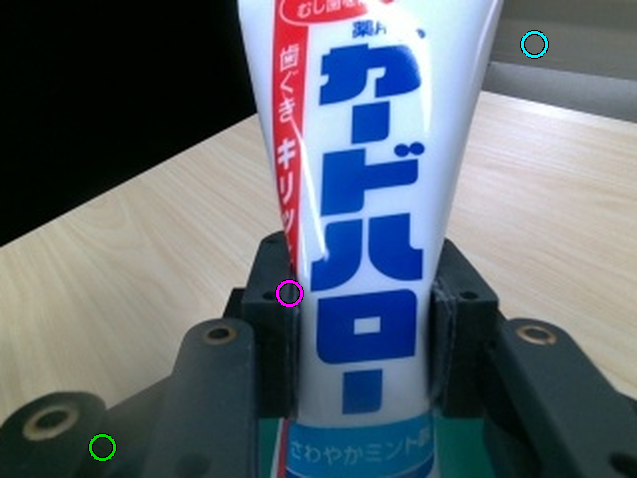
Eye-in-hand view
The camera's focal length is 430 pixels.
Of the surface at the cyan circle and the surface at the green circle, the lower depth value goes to the surface at the green circle.
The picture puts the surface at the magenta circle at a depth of 7.7 centimetres.
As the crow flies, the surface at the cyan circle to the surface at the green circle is 150.7 centimetres.
